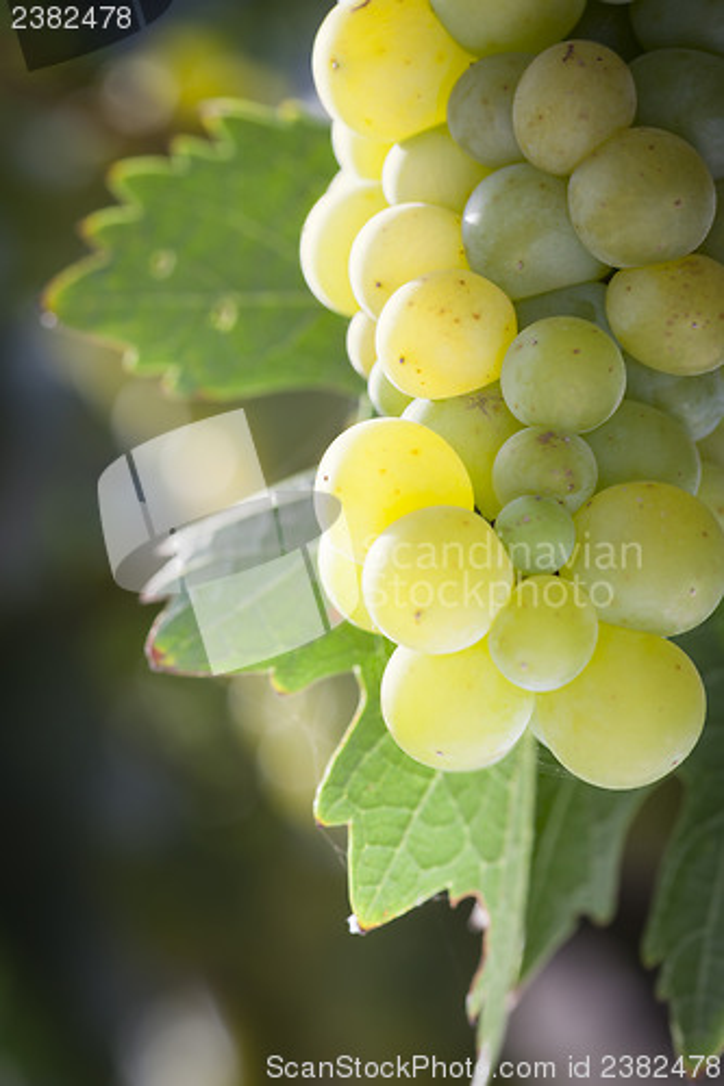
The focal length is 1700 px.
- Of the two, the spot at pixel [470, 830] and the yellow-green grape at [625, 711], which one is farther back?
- the spot at pixel [470, 830]
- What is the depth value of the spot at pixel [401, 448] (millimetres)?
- 179 mm
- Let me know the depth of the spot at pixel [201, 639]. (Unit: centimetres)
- 22.4 cm
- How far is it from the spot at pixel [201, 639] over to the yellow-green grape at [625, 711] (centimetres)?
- 6.9 cm
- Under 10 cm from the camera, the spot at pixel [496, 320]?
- no
